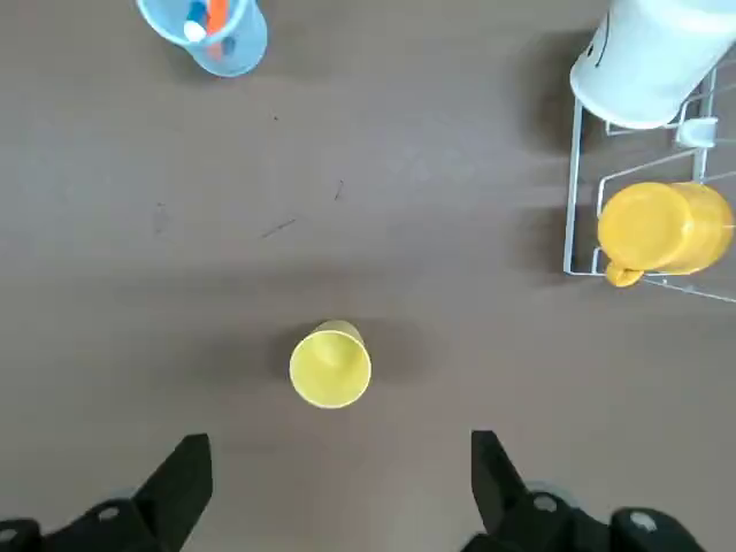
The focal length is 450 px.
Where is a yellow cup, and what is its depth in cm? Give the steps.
Pixel: (330, 361)
Endpoints: (293, 385), (365, 349)
Size in the image = √((365 − 293)² + (385 − 349)²) = 80 px
Physical size ≈ 7.7 cm
Depth = focal length × physical size / size in the image = 450 × 7.7 / 80 = 43.3 cm
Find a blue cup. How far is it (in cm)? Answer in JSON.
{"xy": [234, 51], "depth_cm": 40.1}
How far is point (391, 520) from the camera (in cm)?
53.2
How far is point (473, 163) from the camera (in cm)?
46.7
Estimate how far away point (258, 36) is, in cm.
42.0
